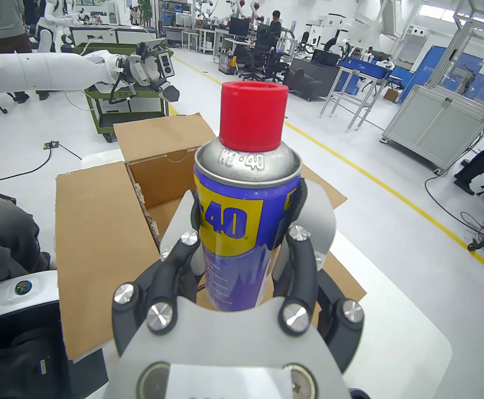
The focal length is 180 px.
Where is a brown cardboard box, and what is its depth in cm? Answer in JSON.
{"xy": [106, 243], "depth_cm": 24.5}
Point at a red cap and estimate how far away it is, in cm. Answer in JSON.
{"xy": [252, 108], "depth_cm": 7.7}
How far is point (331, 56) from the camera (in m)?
3.162
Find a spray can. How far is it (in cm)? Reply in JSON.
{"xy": [247, 175], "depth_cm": 8.3}
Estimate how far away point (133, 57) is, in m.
0.405
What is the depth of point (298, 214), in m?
0.089
